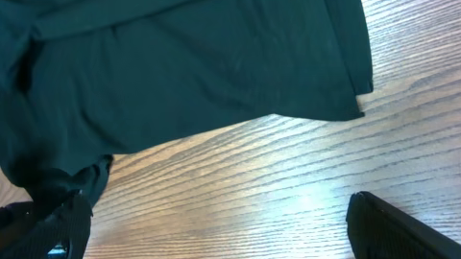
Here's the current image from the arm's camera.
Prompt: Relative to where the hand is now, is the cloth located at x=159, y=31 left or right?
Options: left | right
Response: left

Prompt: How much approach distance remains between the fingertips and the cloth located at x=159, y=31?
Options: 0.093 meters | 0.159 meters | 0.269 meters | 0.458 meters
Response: 0.269 meters

